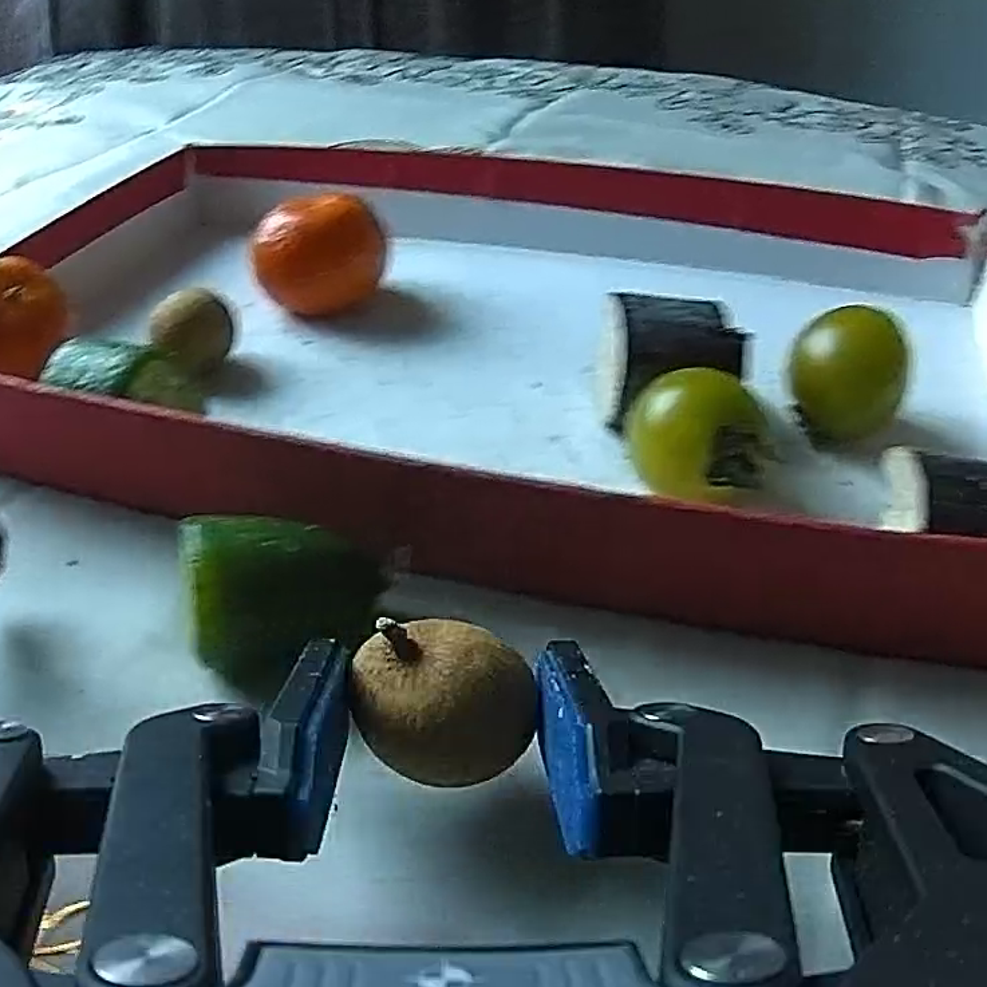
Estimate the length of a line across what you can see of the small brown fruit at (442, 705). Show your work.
Actual span: about 2.3 cm
Edge pixels: (442, 619), (442, 788)
Apparent span = 788 - 619 = 169 px
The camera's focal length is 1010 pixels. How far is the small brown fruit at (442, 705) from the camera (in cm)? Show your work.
Depth = focal length * actual span / apparent span = 1010 * 2.3 / 169 = 13.7 cm
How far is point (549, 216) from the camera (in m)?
0.361
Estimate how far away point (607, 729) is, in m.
0.100
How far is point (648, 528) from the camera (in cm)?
18.6
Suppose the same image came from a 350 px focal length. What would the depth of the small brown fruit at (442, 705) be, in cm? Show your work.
Depth = focal length * actual span / apparent span = 350 * 2.3 / 169 = 4.8 cm
